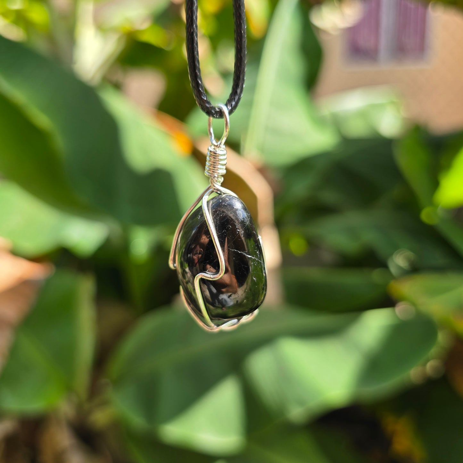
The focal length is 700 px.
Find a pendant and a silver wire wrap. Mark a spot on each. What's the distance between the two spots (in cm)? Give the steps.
Pendant: pixel (219, 251), depth ~ 12.9 cm
Silver wire wrap: pixel (215, 186), depth ~ 13.4 cm
Gap across the image ~ 1.2 cm
Depth gap = 13.4 - 12.9 = 0.5 cm
Straight-line distance = sqrt(gap across the image**2 + depth gap**2) = sqrt(1.2**2 + 0.5**2) = 1.3 cm
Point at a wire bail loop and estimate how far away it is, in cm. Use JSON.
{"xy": [217, 152], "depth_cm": 12.9}
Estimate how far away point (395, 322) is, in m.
0.196
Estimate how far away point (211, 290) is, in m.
0.131
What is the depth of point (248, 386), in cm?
18.3
